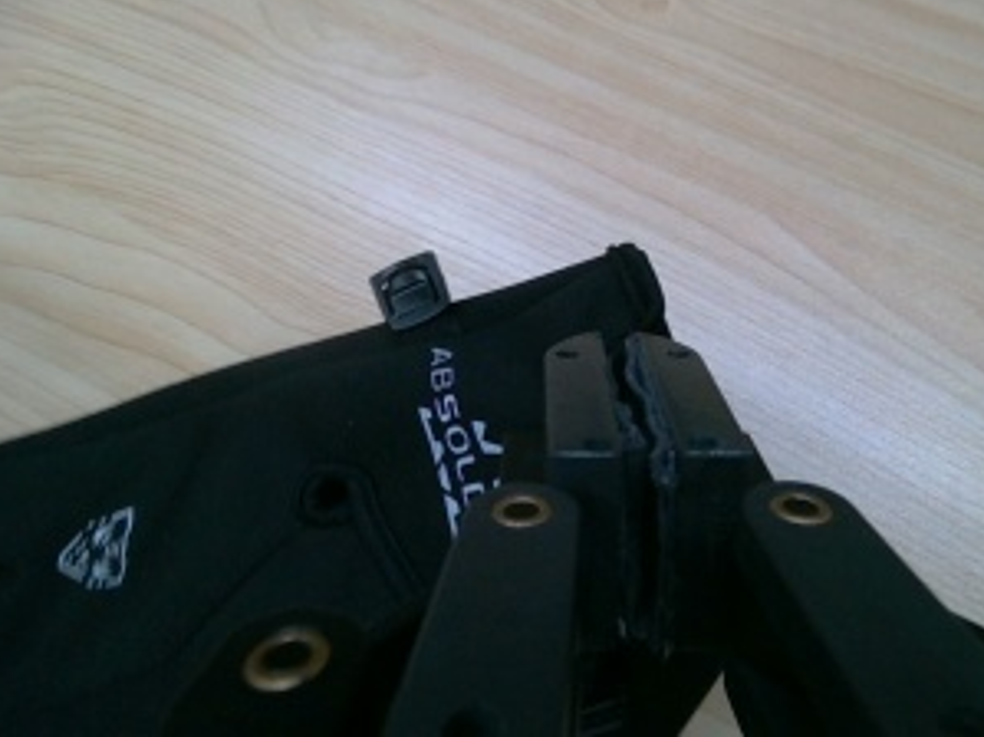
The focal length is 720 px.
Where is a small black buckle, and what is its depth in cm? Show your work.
Position in the image: (409, 287)
Edges: (379, 305), (443, 279)
Span in the image = √((443 - 379)² + (305 - 279)²) = 69 px
True span ≈ 2.0 cm
Depth = focal length · true span / span in the image = 720 · 2.0 / 69 = 20.9 cm
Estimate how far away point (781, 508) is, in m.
0.07
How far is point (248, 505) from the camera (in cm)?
19.2
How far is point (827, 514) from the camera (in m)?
0.07
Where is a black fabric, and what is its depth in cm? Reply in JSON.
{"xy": [87, 557], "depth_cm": 18.9}
